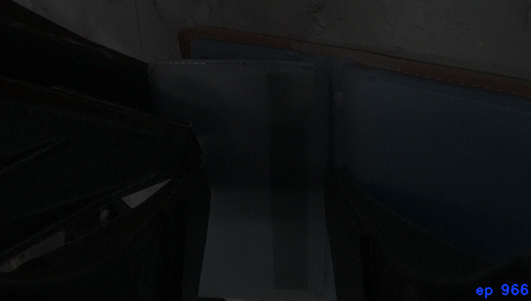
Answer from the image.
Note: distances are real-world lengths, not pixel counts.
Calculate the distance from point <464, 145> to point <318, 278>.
It's about 8.1 cm.

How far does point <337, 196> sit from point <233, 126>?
~4.4 cm

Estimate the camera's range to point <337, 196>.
Approximately 12.0 cm.

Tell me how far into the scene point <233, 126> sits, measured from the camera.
It's roughly 14.5 cm from the lens.

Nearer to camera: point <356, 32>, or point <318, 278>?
I'd say point <356, 32>.

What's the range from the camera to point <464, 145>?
Approximately 10.9 cm.

